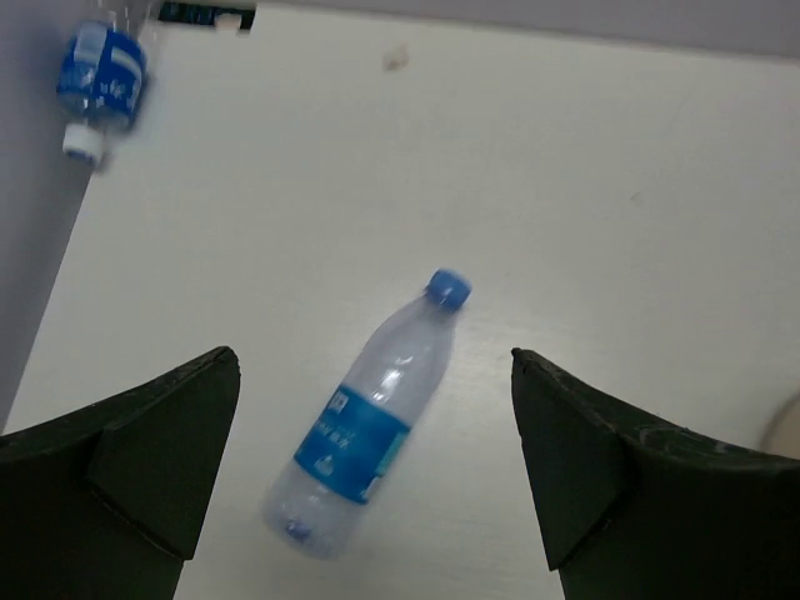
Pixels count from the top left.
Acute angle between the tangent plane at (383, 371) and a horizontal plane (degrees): 17 deg
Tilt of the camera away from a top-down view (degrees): 16 deg
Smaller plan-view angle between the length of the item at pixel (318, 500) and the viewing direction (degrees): 33 deg
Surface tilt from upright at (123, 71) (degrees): 25 deg
